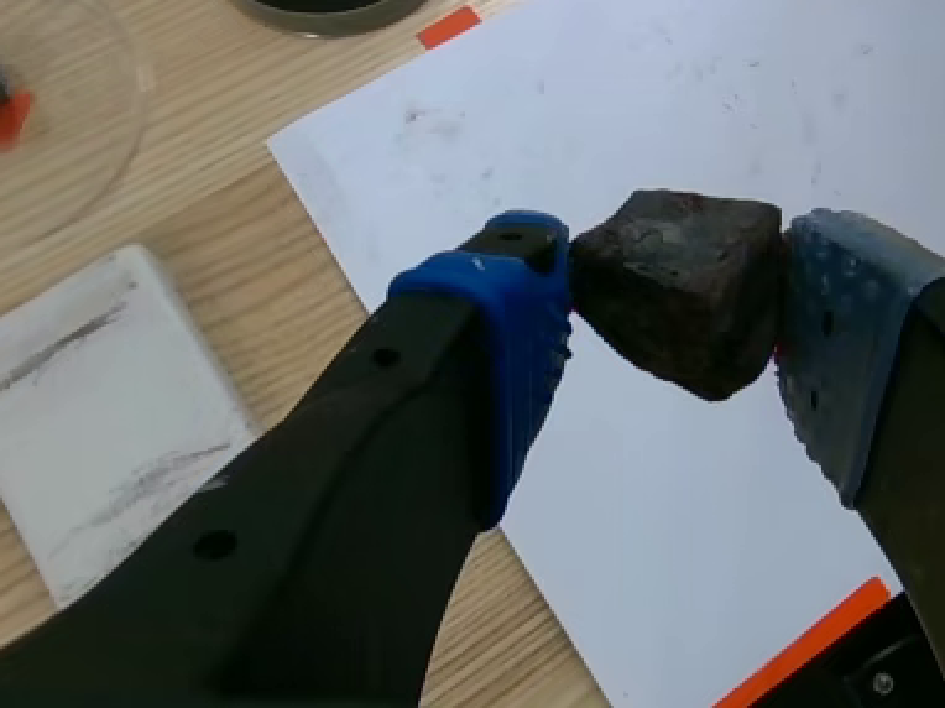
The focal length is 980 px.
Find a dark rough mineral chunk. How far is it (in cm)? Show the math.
Pixel: (679, 276)
Opposite edges: (571, 280), (778, 306)
Size in pixels = sqrt((778 - 571)^2 + (306 - 280)^2) = 209 px
Physical size: about 3.0 cm
Depth = focal length * physical size / size in pixels = 980 * 3.0 / 209 = 14.1 cm
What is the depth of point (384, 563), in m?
0.094
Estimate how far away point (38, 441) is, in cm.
24.9
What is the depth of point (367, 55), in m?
0.306
